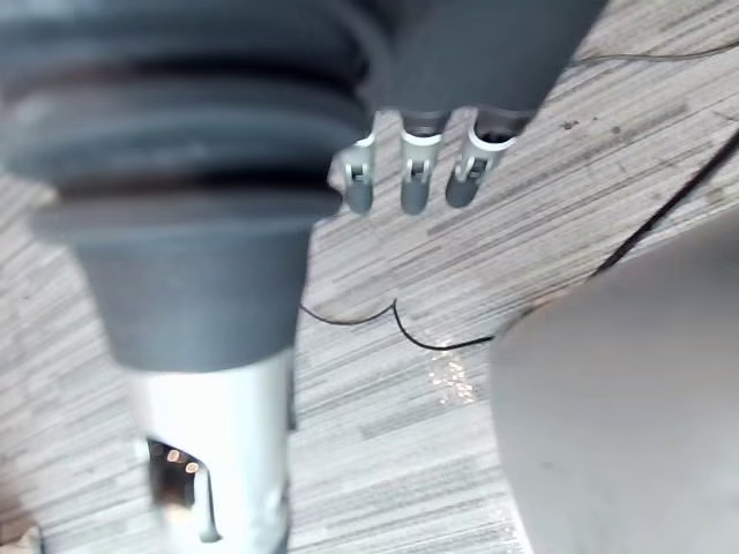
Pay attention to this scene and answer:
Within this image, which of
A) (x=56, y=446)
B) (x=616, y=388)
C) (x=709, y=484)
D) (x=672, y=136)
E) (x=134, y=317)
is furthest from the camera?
(x=56, y=446)

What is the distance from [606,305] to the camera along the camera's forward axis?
18.9 centimetres

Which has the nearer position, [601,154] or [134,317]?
[134,317]

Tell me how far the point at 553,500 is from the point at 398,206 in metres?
0.567

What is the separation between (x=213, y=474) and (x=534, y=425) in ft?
0.632

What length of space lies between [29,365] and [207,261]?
137.3 centimetres

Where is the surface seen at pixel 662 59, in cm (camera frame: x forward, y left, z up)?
(56.9, -50.8, 39.0)

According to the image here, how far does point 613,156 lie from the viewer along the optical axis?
0.571 metres

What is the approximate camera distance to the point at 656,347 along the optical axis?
0.155m

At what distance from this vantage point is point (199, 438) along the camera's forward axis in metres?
0.090

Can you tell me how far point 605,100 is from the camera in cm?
58.9

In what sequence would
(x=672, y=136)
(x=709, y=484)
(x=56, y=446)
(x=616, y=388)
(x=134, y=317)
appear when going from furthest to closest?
1. (x=56, y=446)
2. (x=672, y=136)
3. (x=616, y=388)
4. (x=709, y=484)
5. (x=134, y=317)

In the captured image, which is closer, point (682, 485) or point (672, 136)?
point (682, 485)

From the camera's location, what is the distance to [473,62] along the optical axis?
71 mm

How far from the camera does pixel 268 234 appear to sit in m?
0.064

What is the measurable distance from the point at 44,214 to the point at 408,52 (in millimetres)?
73

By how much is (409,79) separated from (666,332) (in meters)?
0.162

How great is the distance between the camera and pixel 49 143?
0.040m

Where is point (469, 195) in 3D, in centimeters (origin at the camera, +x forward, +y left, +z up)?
(16.7, -5.3, 4.6)

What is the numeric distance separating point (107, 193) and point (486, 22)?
0.240 ft

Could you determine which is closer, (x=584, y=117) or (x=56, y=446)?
(x=584, y=117)

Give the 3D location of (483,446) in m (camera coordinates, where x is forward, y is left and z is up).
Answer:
(0.576, -0.204, -0.258)

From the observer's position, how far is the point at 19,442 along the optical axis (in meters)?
0.995
